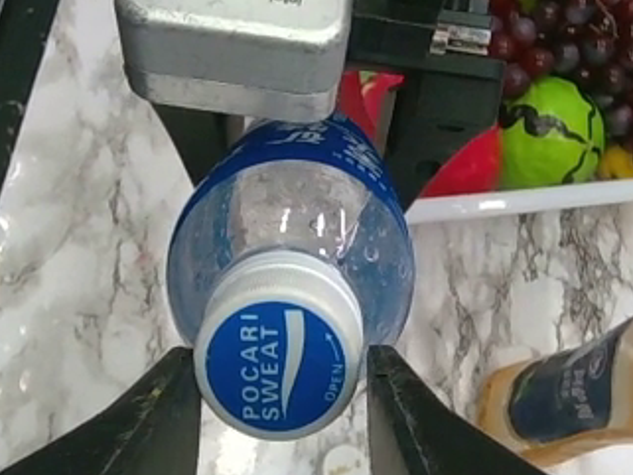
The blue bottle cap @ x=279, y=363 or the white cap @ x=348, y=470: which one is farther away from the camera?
white cap
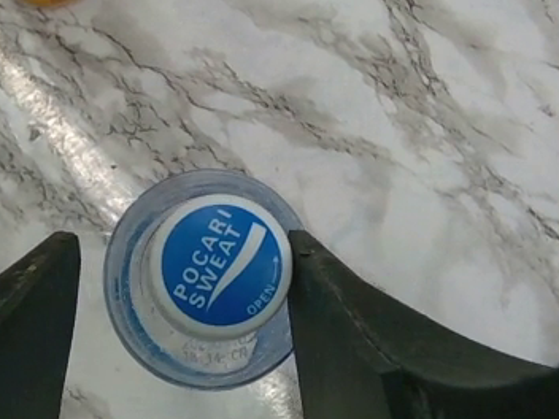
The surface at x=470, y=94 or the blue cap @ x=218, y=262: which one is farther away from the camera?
surface at x=470, y=94
